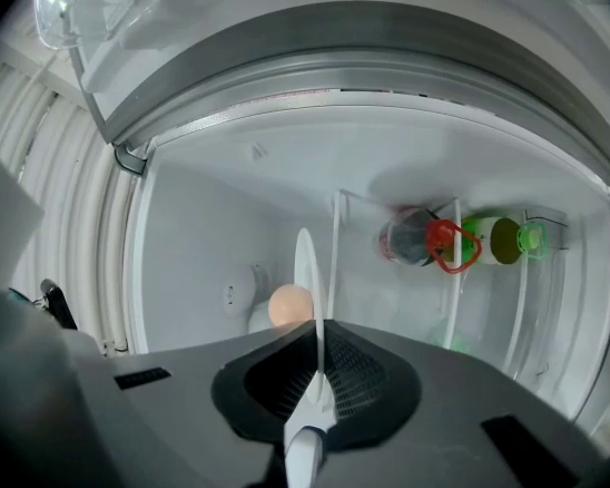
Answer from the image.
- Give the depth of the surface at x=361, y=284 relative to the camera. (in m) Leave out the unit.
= 0.49
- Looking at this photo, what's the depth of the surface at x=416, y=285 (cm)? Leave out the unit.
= 45
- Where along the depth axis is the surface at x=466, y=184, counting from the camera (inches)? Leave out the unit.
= 6
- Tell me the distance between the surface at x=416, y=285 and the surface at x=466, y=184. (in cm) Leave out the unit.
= 38
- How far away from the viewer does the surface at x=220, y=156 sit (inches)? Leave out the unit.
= 7
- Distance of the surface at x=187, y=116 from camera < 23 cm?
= yes
